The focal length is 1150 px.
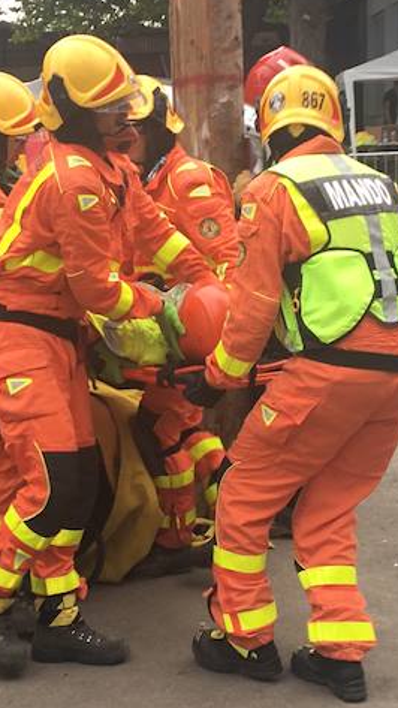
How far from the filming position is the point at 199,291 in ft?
13.3

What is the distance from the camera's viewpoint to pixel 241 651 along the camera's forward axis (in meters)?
3.80

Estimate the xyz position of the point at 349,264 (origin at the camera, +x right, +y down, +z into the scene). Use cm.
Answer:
(46, -27, 354)

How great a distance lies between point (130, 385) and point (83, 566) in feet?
2.54

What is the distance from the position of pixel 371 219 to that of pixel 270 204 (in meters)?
0.32

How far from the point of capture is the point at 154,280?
511cm

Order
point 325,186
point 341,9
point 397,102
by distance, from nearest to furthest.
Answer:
point 325,186 → point 397,102 → point 341,9

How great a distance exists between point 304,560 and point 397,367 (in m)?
0.70

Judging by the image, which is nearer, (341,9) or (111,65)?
(111,65)

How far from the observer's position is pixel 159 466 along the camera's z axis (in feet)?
16.1

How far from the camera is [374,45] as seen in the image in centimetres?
2939

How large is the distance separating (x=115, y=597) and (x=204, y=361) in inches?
46.4

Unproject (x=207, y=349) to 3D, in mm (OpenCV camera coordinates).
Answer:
(28, -15, 4012)

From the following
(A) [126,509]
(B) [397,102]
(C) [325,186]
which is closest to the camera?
(C) [325,186]

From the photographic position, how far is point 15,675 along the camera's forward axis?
386cm

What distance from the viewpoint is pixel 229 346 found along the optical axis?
12.0ft

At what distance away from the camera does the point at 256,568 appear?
3.77 m

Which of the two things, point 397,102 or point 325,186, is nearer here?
point 325,186

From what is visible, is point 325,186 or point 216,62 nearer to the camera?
point 325,186

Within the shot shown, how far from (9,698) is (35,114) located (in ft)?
6.67

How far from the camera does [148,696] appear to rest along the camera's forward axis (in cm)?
370

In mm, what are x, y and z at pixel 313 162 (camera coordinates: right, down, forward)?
(353, -593, 3606)

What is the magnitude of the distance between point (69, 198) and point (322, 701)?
179 cm
